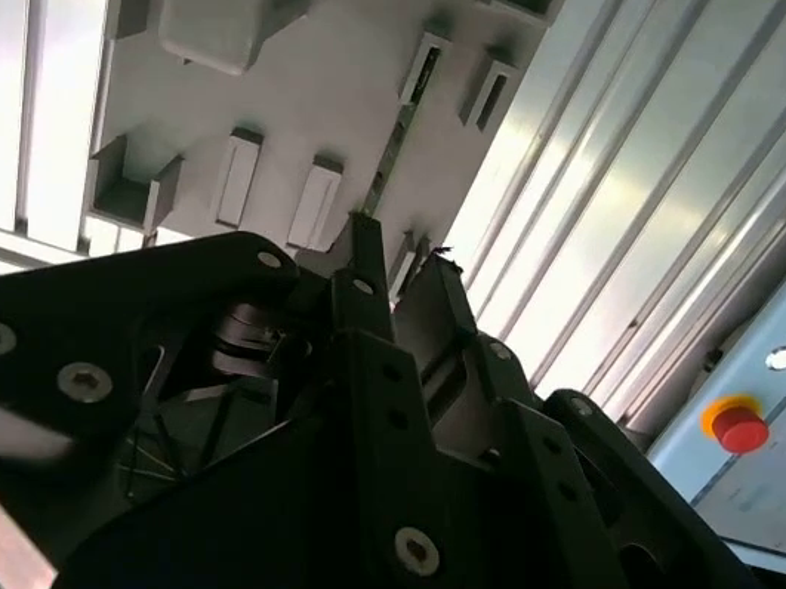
Is the breadth of the red stop button at [739, 428] smaller than 1 centimetre? Return a boolean.
false

Let me know the depth of the red stop button at [739, 428].
~35.5 centimetres

